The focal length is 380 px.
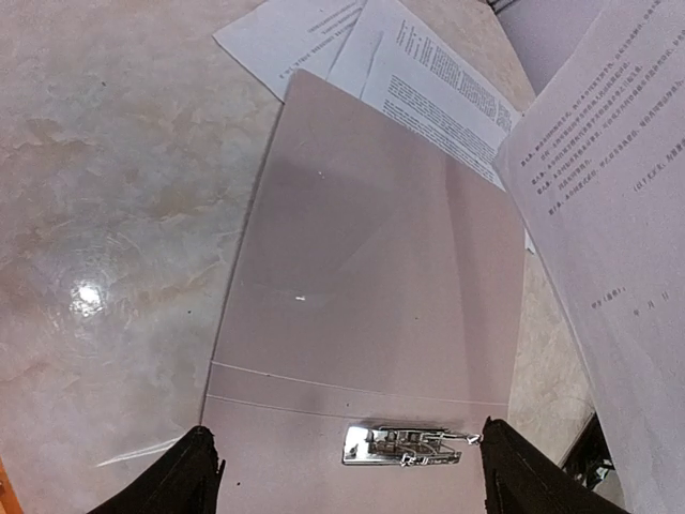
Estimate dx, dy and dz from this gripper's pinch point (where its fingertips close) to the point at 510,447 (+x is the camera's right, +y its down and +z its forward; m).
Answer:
(0.038, -0.006, -0.018)

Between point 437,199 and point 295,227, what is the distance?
149 millimetres

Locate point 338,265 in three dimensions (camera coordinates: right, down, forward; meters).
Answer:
(-0.004, 0.005, 0.273)

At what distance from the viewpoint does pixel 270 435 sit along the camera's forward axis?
0.225 metres

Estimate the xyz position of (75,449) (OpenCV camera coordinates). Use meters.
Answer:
(-0.155, 0.111, 0.161)

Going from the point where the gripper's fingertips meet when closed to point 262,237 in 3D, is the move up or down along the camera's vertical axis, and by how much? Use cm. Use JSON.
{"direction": "up", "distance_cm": 6.4}

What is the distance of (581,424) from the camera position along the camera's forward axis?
45.4 cm

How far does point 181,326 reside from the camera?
8.28 inches

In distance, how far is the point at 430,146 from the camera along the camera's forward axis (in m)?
0.352

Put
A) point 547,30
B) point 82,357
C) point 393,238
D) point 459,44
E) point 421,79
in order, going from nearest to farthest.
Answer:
point 82,357, point 393,238, point 421,79, point 459,44, point 547,30

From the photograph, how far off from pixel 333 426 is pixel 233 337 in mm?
96

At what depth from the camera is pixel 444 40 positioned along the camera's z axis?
1.369ft

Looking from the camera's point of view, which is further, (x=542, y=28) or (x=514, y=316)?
(x=542, y=28)

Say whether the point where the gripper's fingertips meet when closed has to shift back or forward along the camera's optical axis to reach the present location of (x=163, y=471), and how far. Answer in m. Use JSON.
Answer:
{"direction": "back", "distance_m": 0.026}

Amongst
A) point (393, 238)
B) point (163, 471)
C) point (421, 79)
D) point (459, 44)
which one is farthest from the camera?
point (459, 44)

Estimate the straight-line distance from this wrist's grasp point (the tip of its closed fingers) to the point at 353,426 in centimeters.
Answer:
17.8

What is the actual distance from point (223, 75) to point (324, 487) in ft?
1.018

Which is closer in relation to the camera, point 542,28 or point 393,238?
point 393,238

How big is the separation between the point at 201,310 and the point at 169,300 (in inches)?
0.82

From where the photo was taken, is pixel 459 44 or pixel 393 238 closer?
pixel 393 238

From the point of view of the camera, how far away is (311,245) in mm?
265

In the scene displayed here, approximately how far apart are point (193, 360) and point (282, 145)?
16.1 centimetres

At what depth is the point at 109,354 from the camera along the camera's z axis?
0.184m

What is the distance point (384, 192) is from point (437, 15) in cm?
31.2

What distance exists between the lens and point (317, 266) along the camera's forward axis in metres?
0.264

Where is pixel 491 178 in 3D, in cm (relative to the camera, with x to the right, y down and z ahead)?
(16.8, -9.0, 40.1)

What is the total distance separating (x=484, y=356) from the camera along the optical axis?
1.130 feet
